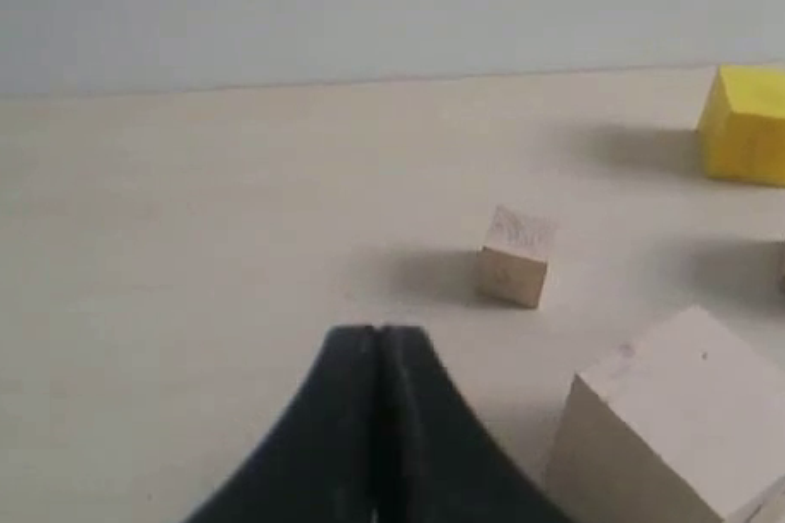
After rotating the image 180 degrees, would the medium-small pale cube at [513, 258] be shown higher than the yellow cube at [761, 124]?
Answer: yes
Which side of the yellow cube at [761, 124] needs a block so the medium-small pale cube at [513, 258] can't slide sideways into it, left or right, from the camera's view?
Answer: left
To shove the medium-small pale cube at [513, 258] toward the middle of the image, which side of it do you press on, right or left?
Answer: right
